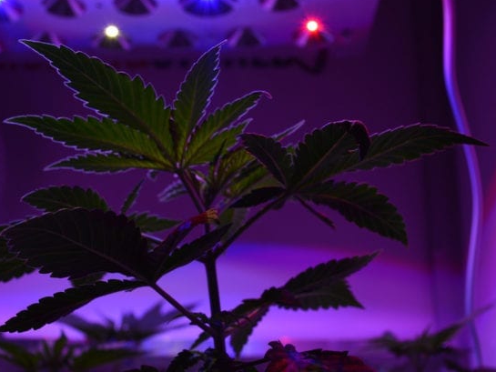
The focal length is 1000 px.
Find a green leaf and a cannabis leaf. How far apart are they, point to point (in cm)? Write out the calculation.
Green leaf: at (92, 135), depth ~ 57.4 cm
Cannabis leaf: at (111, 92), depth ~ 54.8 cm
Offset across the image ~ 2.7 cm
Depth offset = 57.4 - 54.8 = 2.6 cm
Total distance = sqrt(offset across the image**2 + depth offset**2) = sqrt(2.7**2 + 2.6**2) = 3.7 cm
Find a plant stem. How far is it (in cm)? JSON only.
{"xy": [209, 275], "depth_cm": 59.3}
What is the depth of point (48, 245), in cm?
49.5
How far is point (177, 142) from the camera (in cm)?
57.9
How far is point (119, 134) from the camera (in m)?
0.577
